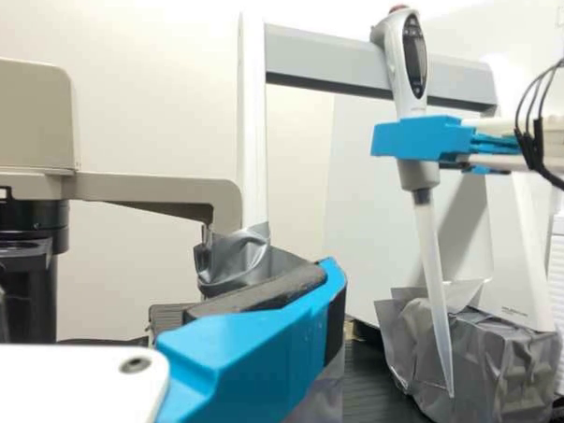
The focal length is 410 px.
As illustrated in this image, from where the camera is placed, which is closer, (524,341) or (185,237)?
(524,341)

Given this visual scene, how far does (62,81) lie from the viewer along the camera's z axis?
26.4cm

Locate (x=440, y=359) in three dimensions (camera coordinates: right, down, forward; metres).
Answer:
(0.160, 0.151, 0.414)

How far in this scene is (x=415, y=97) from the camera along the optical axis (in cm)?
37.3

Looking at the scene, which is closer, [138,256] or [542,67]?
[542,67]

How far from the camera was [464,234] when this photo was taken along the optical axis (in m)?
0.485

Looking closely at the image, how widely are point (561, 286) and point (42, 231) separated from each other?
0.463 meters

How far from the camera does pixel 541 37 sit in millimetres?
429

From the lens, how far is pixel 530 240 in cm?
38.9

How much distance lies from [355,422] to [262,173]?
27.4 cm

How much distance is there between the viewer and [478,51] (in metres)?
0.486

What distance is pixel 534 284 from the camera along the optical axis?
0.381 meters

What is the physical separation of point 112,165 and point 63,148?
0.841 m

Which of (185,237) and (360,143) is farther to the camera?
(185,237)

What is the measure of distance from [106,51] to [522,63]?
94.3 cm

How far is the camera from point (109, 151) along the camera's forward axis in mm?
1047

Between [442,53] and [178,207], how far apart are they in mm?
412

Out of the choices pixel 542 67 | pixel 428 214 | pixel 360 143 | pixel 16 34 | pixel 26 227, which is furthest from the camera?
pixel 16 34

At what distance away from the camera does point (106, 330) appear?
1.074 meters

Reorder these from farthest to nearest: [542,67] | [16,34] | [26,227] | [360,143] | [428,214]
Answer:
[16,34]
[360,143]
[542,67]
[428,214]
[26,227]

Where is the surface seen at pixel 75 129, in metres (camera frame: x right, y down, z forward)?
(-0.137, -0.055, 0.274)

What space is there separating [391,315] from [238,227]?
0.951ft

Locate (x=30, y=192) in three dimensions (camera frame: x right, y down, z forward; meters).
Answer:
(-0.156, -0.012, 0.258)
